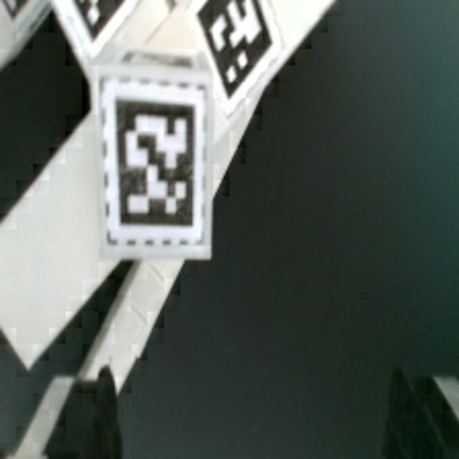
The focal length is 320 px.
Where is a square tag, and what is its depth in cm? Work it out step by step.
Location: (156, 193)
Edge pixels: (103, 161), (207, 161)
Size in the image = 207 - 103 = 104 px
Real size ≈ 2.8 cm
Distance = focal length * real size / size in the image = 320 * 2.8 / 104 = 8.6 cm
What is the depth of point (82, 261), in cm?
12.1
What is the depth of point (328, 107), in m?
0.226
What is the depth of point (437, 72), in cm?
23.2
